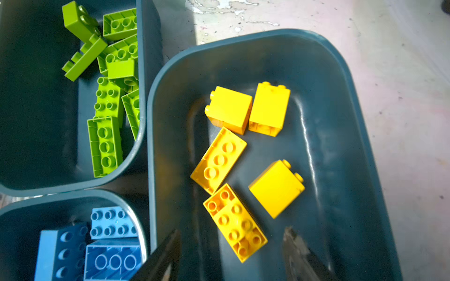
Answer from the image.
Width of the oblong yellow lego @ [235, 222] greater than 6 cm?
no

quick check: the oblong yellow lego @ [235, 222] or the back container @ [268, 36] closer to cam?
the back container

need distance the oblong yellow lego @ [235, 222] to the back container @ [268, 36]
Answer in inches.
6.3 in

